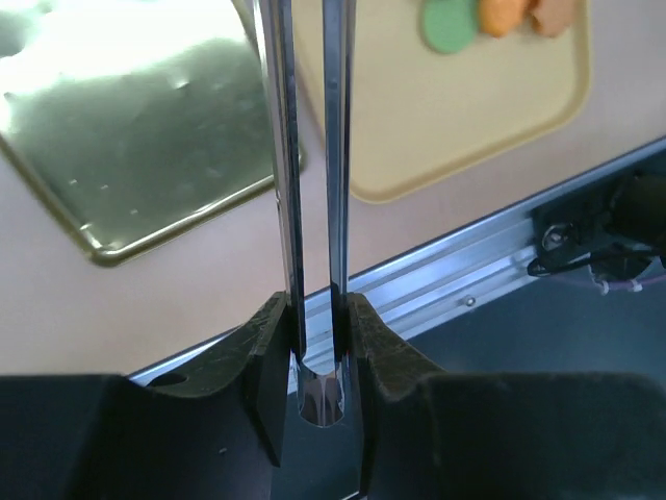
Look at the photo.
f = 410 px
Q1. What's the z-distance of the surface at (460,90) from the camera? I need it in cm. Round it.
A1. Roughly 31 centimetres.

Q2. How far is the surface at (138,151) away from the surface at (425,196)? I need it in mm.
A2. Roughly 222 millimetres.

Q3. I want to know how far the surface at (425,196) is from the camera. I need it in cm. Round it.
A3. Roughly 34 centimetres.

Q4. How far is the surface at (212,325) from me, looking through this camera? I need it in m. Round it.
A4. Roughly 0.35 metres.

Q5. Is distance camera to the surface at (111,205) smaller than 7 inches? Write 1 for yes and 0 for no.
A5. 0

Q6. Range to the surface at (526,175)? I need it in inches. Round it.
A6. Roughly 14 inches.

